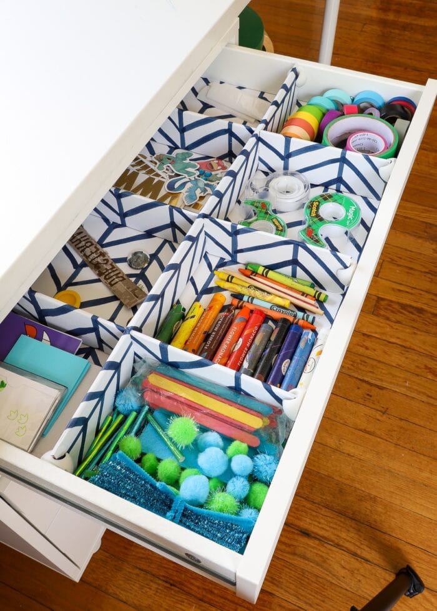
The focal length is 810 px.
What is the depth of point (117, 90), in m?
0.70
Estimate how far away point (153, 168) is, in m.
0.96
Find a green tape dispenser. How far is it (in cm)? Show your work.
Position in the image: (329, 217)
Edges: (299, 235), (355, 202)
Apparent size = √((355 - 299)² + (235 - 202)²) = 65 px
Physical size ≈ 7.2 cm
Distance = focal length × physical size / apparent size = 810 × 7.2 / 65 = 89.7 cm
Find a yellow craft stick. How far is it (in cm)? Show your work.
Position in the image: (206, 401)
Edges: (148, 376), (262, 424)
Apparent size = √((262 - 148)² + (424 - 376)²) = 124 px
Physical size ≈ 11.6 cm
Distance = focal length × physical size / apparent size = 810 × 11.6 / 124 = 75.8 cm
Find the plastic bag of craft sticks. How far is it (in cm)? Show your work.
Position in the image: (200, 415)
Edges: (119, 394), (284, 439)
Apparent size = √((284 - 119)² + (439 - 394)²) = 171 px
Physical size ≈ 16.0 cm
Distance = focal length × physical size / apparent size = 810 × 16.0 / 171 = 75.8 cm
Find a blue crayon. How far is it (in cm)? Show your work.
Position in the image: (284, 356)
Edges: (272, 385), (298, 325)
Apparent size = √((298 - 272)² + (385 - 325)²) = 65 px
Physical size ≈ 6.5 cm
Distance = focal length × physical size / apparent size = 810 × 6.5 / 65 = 81.0 cm
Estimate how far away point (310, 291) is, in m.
0.85
